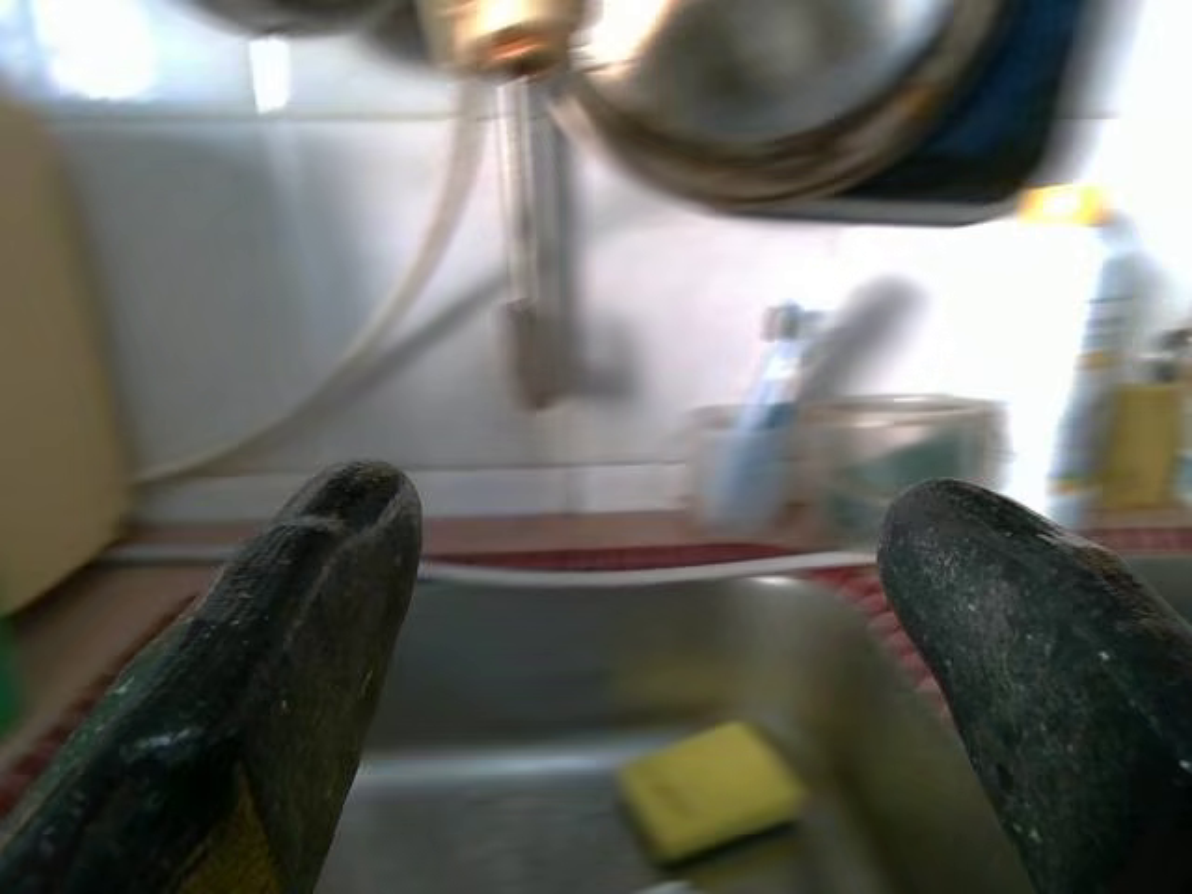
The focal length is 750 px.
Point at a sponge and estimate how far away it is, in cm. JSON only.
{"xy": [714, 790], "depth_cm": 47.0}
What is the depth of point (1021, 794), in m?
0.074
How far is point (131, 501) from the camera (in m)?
0.524
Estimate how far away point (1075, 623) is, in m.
0.068
